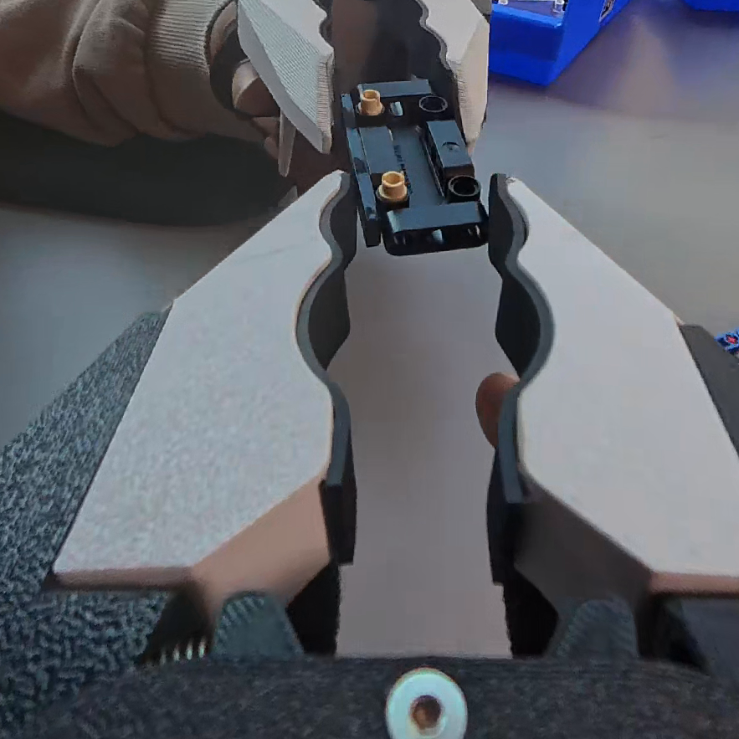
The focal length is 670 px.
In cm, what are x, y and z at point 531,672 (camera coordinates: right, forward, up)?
(1.3, 5.6, -2.2)

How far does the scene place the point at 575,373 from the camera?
84 millimetres

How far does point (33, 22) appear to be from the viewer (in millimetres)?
315

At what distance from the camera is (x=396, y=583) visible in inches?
8.42

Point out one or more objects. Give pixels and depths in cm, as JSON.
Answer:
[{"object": "small black lego assembly", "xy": [414, 175], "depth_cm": 14.2}]

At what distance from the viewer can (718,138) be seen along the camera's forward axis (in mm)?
393

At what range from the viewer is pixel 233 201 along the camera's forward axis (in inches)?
12.79

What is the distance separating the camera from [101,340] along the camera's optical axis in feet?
0.910

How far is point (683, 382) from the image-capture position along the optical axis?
8.2cm

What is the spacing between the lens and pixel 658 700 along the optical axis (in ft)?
0.178
